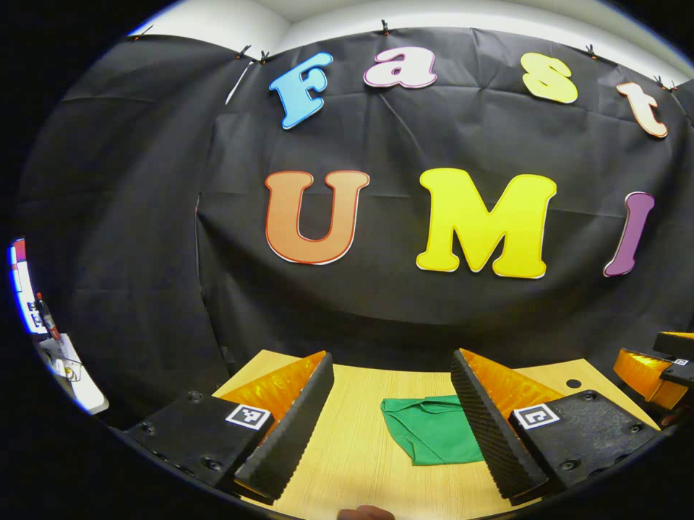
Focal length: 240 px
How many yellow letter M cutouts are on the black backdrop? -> There is one yellow letter M.
From the camera's point of view, which is nearer: the spot at pixel (305, 318) or the spot at (430, 433)? -> The spot at (430, 433)
At what distance from the camera does the spot at pixel (210, 360) appear (inches)? -> ~27.4 inches
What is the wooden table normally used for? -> Putting things on or working at.
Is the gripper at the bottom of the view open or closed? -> The gripper is open.
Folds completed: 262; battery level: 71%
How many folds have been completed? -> 262 folds have been completed.
